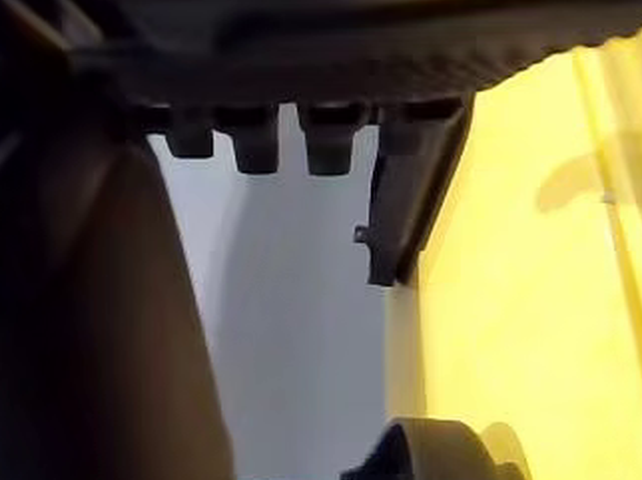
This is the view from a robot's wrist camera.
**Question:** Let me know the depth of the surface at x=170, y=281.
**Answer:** I'd say 6.9 cm.

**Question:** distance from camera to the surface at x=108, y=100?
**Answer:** The depth is 6.1 cm.

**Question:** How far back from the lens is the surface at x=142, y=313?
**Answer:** Roughly 6.2 cm from the viewpoint.

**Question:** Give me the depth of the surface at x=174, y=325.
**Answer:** Its depth is about 6.9 cm.

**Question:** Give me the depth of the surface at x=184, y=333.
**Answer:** The surface at x=184, y=333 sits about 7.2 cm away.

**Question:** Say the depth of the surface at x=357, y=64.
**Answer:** About 7.1 cm.

